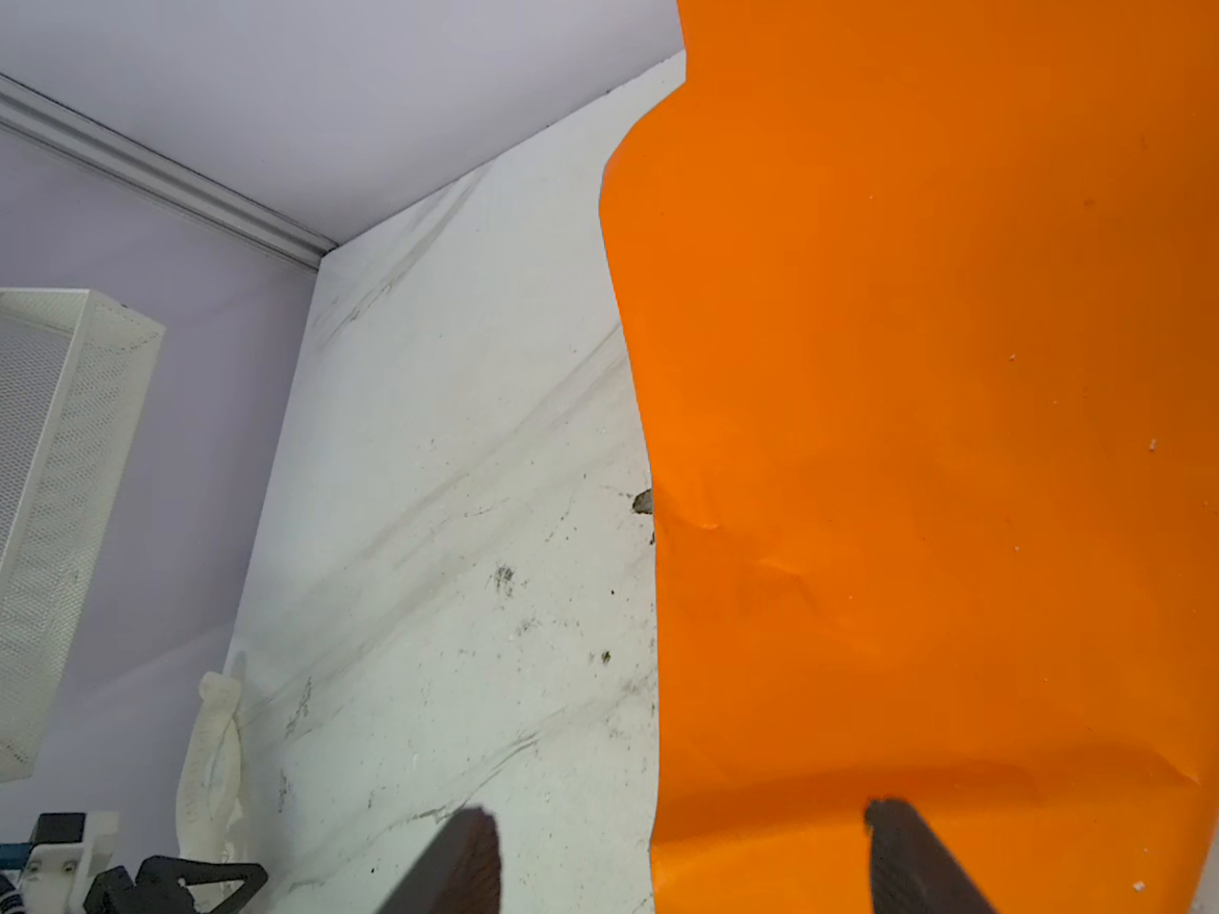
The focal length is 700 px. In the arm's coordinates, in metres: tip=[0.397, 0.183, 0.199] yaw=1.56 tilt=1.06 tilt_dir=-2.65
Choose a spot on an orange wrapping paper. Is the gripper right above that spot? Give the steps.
Orange wrapping paper: at (979, 208)
Where the gripper would land: (977, 799)
Offset right in the picture ≈ 0.029 m
Offset up in the picture ≈ 0.164 m
Picture right, in the arm's axes = (cos(yaw), sin(yaw)) = (cos(1.56), sin(1.56)) = (0.011, 1.000)
Picture up, in the arm's axes = (-sin(yaw), cos(yaw)) = (-1.000, 0.011)
Move = offset right × picture right + offset up × picture up = 0.029 × (0.011, 1.000) + 0.164 × (-1.000, 0.011) = (-0.164, 0.031) m
Goal = tip + move = (0.397, 0.183) + (-0.164, 0.031) = (0.233, 0.214) m
Distance to move = √((-0.164)² + 0.031²) = 0.167 m
Lined up (within 0.02 m)? 0.167 ≥ 0.02, so no
